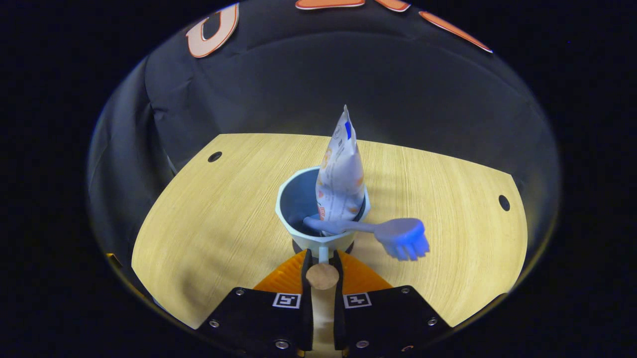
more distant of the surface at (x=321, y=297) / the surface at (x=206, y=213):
surface at (x=206, y=213)
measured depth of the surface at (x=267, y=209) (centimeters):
22.4
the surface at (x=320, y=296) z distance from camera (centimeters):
13.3
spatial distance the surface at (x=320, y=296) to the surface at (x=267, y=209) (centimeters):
15.4
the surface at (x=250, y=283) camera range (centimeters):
14.2
